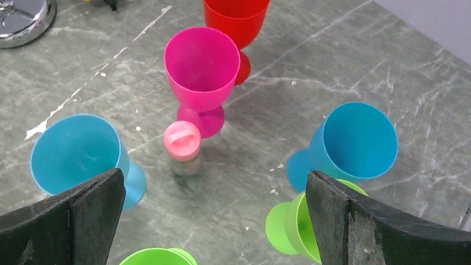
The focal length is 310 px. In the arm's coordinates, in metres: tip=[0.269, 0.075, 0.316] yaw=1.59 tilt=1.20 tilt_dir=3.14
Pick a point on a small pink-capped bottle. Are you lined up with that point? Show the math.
Small pink-capped bottle: at (182, 136)
Where the gripper would land, going straight down: (209, 217)
Offset right in the image ≈ -0.034 m
Offset up in the image ≈ 0.077 m
Image right, in the arm's axes = (cos(yaw), sin(yaw)) = (cos(1.59), sin(1.59)) = (-0.019, 1.000)
Image up, in the arm's axes = (-sin(yaw), cos(yaw)) = (-1.000, -0.019)
Move = offset right · image right + offset up · image up = -0.034 · (-0.019, 1.000) + 0.077 · (-1.000, -0.019) = (-0.076, -0.035) m
Goal = tip + move = (0.269, 0.075) + (-0.076, -0.035) = (0.193, 0.040) m
Length of the move = √((-0.076)² + (-0.035)²) = 0.084 m
Lined up (within 0.02 m)? 0.084 ≥ 0.02, so no
